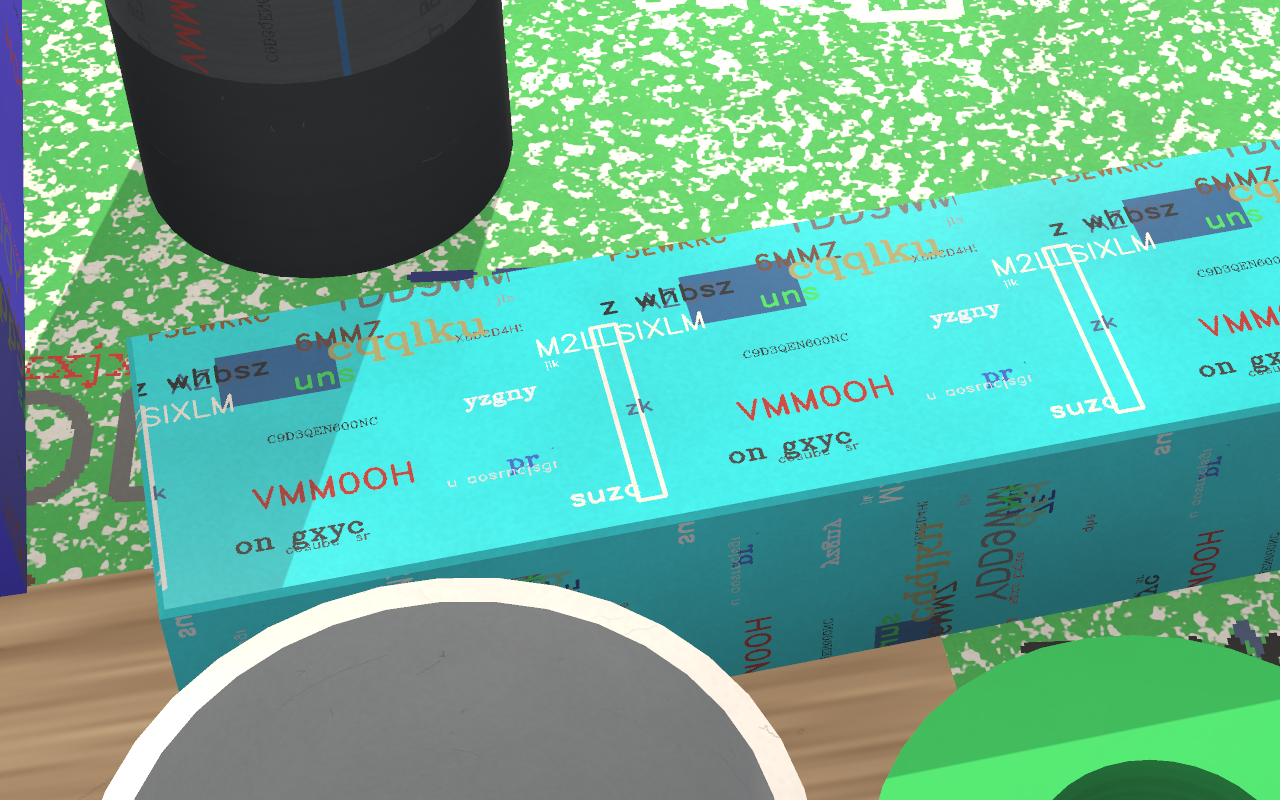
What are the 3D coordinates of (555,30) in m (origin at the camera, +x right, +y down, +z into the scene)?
(-0.014, -0.063, 0.442)

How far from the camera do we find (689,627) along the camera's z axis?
13.39 inches

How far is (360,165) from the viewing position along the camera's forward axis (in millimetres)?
388

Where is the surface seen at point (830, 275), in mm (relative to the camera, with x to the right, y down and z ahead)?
(26, -17, 350)

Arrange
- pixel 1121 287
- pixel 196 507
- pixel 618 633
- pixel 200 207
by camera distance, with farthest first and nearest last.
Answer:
pixel 200 207
pixel 1121 287
pixel 196 507
pixel 618 633

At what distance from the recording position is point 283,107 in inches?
14.85

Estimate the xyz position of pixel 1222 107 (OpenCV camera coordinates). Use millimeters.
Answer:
(95, -48, 425)

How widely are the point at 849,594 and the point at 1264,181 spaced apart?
0.083 meters

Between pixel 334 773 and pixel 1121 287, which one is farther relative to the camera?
pixel 1121 287

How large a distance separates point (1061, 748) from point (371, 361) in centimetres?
10.2

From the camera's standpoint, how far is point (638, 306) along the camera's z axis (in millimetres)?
347

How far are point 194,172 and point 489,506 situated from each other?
0.097 m

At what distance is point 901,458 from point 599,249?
93 mm

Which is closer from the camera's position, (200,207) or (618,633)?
(618,633)

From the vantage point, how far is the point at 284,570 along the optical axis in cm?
31.9

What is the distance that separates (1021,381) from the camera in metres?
0.337

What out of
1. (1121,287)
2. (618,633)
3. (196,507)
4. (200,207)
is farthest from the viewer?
(200,207)

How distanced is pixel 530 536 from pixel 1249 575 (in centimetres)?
10.5

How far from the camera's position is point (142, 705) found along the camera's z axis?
35.0 cm

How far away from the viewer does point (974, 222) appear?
0.356m

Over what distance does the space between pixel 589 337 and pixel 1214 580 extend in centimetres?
9.3

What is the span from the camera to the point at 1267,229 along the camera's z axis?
35.4cm
